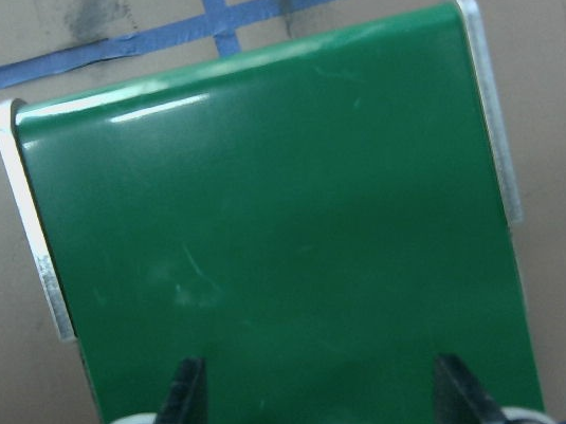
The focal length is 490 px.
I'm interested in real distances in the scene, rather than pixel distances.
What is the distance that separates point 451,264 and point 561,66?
13.5 centimetres

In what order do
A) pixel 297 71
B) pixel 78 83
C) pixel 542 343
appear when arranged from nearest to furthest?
pixel 297 71 < pixel 78 83 < pixel 542 343

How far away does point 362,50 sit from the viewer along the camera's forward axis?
0.16 metres

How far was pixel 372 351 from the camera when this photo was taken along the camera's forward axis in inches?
6.55

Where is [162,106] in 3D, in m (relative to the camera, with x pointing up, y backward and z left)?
(0.035, -0.159, 0.039)

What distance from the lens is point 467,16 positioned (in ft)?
0.52

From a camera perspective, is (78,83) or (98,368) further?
(78,83)

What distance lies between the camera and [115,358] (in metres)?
0.17

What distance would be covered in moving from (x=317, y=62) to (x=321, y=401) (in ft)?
0.37

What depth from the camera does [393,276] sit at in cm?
16.6

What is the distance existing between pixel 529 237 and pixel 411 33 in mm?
135

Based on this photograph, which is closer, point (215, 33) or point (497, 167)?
point (497, 167)

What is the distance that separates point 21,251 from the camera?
0.23 meters

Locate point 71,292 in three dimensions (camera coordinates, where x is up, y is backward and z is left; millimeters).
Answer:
(-27, -163, 70)

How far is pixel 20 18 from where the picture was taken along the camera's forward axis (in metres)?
0.22

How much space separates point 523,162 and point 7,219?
0.811ft

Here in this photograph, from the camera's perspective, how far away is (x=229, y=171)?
161 millimetres

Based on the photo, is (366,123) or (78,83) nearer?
(366,123)

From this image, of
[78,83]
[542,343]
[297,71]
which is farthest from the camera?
[542,343]

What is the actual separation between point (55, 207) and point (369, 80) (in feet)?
0.36

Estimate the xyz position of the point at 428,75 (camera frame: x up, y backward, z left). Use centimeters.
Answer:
(4.5, -16.1, -4.8)

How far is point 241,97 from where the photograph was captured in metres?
0.16

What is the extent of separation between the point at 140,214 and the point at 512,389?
0.14 metres
